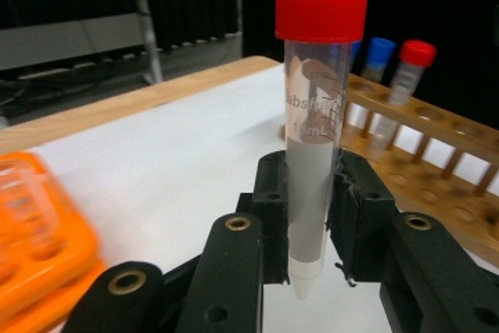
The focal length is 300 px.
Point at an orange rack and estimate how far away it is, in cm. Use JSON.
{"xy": [29, 229], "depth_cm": 17.2}
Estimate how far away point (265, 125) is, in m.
0.36
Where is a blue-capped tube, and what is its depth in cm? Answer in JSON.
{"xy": [374, 63], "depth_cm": 24.1}
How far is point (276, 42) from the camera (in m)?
1.34
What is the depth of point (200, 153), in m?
0.31
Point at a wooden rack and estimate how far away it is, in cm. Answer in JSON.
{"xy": [473, 193], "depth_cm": 27.2}
